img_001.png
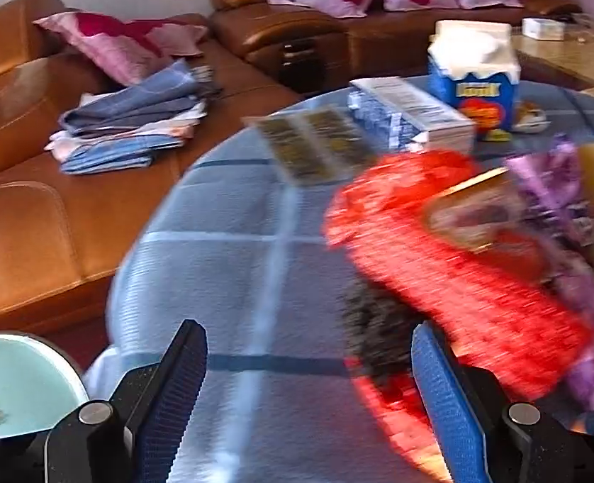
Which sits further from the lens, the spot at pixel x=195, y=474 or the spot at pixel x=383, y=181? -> The spot at pixel x=383, y=181.
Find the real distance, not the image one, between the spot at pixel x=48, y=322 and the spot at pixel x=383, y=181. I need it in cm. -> Around 84 cm.
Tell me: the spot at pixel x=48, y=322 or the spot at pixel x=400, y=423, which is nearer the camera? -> The spot at pixel x=400, y=423.
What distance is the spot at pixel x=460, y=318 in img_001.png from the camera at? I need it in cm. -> Around 15 cm.
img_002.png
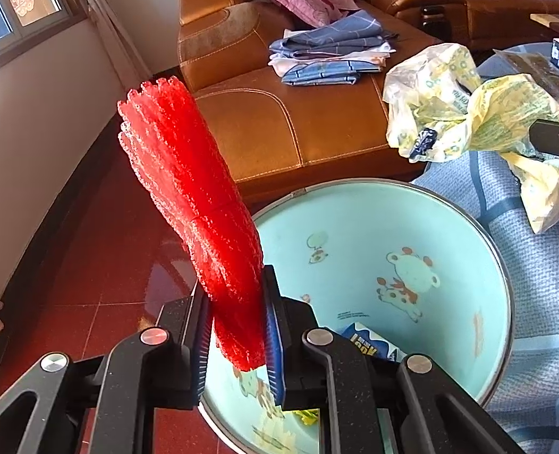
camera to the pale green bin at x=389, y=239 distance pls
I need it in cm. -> Around 29 cm.
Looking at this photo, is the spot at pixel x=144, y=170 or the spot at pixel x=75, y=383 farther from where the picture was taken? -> The spot at pixel x=144, y=170.
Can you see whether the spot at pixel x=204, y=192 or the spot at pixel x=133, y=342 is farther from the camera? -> The spot at pixel x=204, y=192.
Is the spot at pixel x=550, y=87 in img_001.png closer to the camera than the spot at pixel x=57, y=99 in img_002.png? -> Yes.
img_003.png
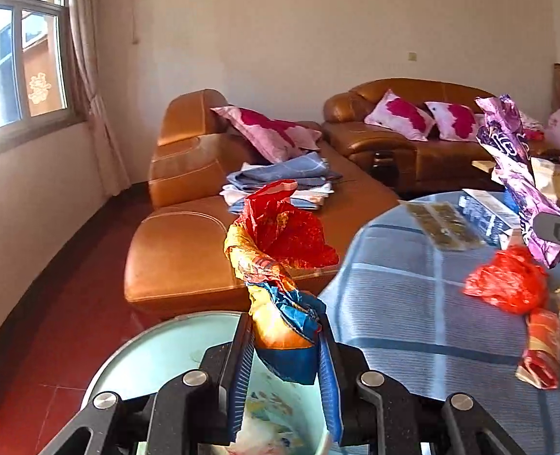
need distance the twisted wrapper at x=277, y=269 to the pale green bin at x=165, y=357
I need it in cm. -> Around 23 cm.
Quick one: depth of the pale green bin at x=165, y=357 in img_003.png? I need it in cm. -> Around 28 cm.
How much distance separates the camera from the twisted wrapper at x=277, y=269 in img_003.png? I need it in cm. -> Around 12 cm.
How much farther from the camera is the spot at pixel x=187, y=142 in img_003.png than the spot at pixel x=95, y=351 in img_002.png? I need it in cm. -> 38 cm.
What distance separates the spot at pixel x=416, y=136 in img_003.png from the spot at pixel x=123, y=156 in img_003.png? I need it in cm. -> Around 249 cm.
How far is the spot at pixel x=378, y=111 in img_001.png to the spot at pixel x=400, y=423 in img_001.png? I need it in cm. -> Around 29 cm.
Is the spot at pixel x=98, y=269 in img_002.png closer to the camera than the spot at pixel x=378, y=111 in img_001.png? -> No.
